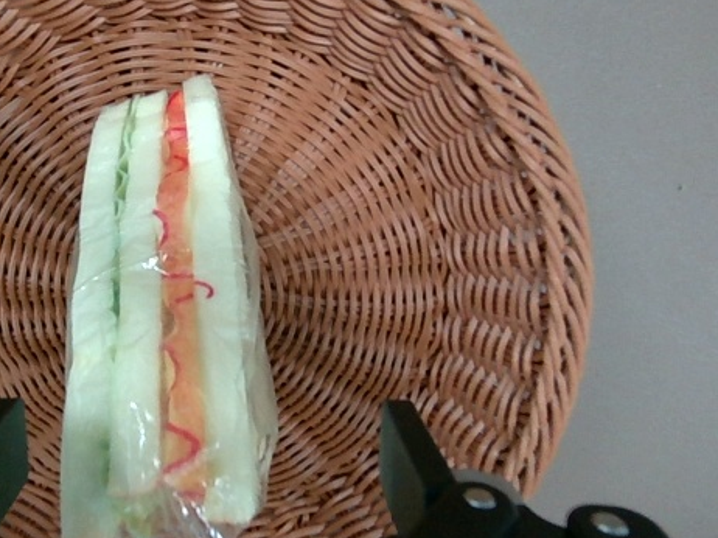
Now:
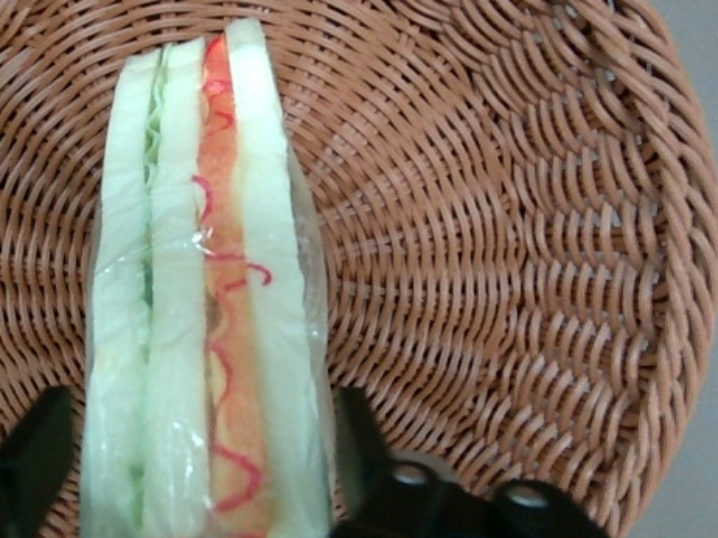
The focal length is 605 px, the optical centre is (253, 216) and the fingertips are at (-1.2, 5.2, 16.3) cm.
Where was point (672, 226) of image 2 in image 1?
[548, 245]
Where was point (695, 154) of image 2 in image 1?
[564, 187]
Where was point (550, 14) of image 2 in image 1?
[448, 72]
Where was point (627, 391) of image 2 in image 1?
[524, 383]
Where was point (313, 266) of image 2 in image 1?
[247, 283]
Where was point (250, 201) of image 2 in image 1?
[199, 230]
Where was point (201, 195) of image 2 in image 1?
[159, 225]
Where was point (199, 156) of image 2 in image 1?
[158, 193]
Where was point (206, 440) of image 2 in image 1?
[157, 418]
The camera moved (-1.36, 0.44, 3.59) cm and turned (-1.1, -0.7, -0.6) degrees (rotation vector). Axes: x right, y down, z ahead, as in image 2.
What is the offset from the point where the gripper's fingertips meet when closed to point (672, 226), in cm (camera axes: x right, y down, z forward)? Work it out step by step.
In image 1: (548, 245)
Lens distortion: small
Without the rotation = (548, 245) rotated by (1.1, 0.7, 0.6) degrees = (557, 237)
Disparity in x = 557 - 672 = -115 px
Pixels from centre = 557 - 253 = 304 px
Depth = (focal length × move right - pixels from centre × move ahead) / disparity = (605 × (-1.36) - 304 × 3.59) / (-115) = (-822.8 - 1091.36) / (-115) = -1914.16 / (-115) = 16.6 cm
Right of the camera = (x - centre x) × depth / focal length = (672 - 253) × 16.6 / 605 = 11.5 cm
Down from the camera = (y - centre y) × depth / focal length = (226 - 216) × 16.6 / 605 = 0.3 cm
Offset = (right, down, depth) - fingertips = (11.5, 0.3, 16.6) - (-1.2, 5.2, 16.3) = (12.7, -4.9, 0.3) cm
Is that point where the fingertips would close? no
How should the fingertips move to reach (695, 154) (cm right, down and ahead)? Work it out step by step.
In image 1: (564, 187)
Lens distortion: small
Without the rotation = (564, 187) rotated by (1.1, 0.7, 0.6) degrees = (574, 178)
Disparity in x = 574 - 695 = -121 px
Pixels from centre = 574 - 253 = 321 px
Depth = (focal length × move right - pixels from centre × move ahead) / disparity = (605 × (-1.36) - 321 × 3.59) / (-121) = (-822.8 - 1152.39) / (-121) = -1975.19 / (-121) = 16.3 cm
Right of the camera = (x - centre x) × depth / focal length = (695 - 253) × 16.3 / 605 = 11.9 cm
Down from the camera = (y - centre y) × depth / focal length = (154 - 216) × 16.3 / 605 = -1.7 cm
Offset = (right, down, depth) - fingertips = (11.9, -1.7, 16.3) - (-1.2, 5.2, 16.3) = (13.1, -6.9, 0.0) cm
Is that point where the fingertips would close? no
